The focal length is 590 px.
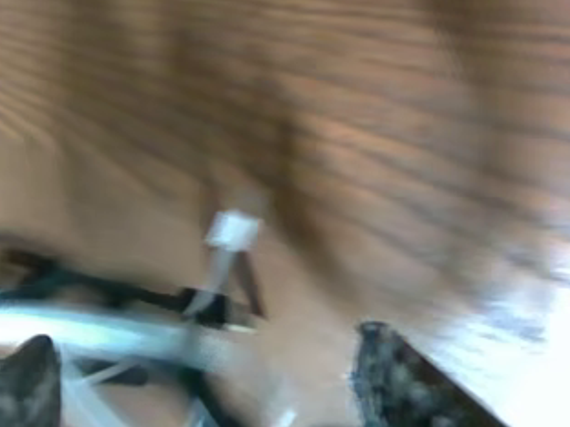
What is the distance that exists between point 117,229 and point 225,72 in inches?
4.85

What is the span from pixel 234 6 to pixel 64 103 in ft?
0.497

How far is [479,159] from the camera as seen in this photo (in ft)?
0.640

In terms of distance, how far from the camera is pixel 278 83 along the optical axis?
24.0cm

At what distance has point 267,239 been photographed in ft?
0.847

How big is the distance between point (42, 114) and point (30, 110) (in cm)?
1.8

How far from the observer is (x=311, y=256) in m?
0.244

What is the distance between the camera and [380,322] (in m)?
0.231

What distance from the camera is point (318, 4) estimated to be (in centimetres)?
22.1

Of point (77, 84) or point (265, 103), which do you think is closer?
point (265, 103)

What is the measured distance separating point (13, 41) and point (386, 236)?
29.5cm

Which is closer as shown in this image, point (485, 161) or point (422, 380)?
point (422, 380)

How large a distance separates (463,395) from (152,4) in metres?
0.254

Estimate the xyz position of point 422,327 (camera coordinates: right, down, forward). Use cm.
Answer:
(4.7, 3.9, 21.8)

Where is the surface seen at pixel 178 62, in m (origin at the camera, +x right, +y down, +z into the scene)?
(-0.051, -0.072, 0.275)

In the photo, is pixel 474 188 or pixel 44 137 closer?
pixel 474 188

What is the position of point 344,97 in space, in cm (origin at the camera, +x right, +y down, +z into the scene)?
(2.1, -4.3, 22.1)

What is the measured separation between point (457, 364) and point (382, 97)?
0.307 ft

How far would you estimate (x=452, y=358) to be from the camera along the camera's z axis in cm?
21.4

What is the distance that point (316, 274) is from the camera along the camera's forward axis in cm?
24.4

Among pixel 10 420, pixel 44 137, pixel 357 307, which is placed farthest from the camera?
pixel 44 137

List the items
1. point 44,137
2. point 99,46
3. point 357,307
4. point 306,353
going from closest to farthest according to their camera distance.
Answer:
point 357,307
point 306,353
point 99,46
point 44,137

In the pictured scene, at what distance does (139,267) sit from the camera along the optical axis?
1.056ft
